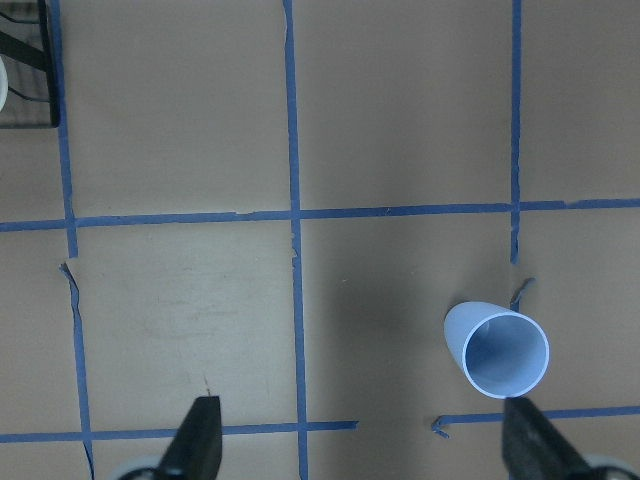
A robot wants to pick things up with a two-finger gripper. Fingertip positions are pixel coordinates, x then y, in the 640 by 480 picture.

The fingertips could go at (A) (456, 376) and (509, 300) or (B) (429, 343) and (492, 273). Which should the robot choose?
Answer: A

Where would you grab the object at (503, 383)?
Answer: [[465, 382], [525, 311]]

